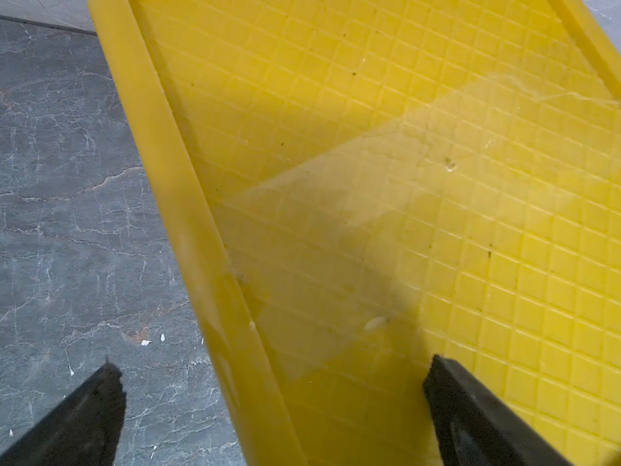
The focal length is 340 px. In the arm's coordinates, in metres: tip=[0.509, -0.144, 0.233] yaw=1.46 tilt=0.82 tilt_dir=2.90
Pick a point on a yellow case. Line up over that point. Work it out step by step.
Yellow case: at (426, 177)
Spot straight below the gripper: (277, 386)
Error right in the picture ≈ 0.049 m
Error up in the picture ≈ 0.058 m
Picture right, in the arm's axes = (cos(yaw), sin(yaw)) = (cos(1.46), sin(1.46)) = (0.111, 0.994)
Picture up, in the arm's axes = (-sin(yaw), cos(yaw)) = (-0.994, 0.111)
Move = error right · picture right + error up · picture up = 0.049 · (0.111, 0.994) + 0.058 · (-0.994, 0.111) = (-0.052, 0.055) m
Goal = tip + move = (0.509, -0.144) + (-0.052, 0.055) = (0.457, -0.089) m
Distance to move = √((-0.052)² + 0.055²) = 0.076 m
Lined up to begin with (within 0.02 m)? 0.076 ≥ 0.02, so no
